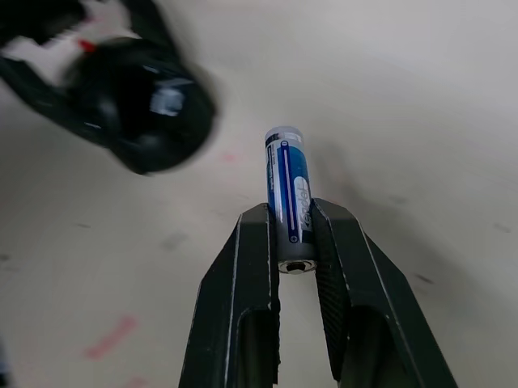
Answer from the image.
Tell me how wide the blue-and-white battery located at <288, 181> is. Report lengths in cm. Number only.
1.3
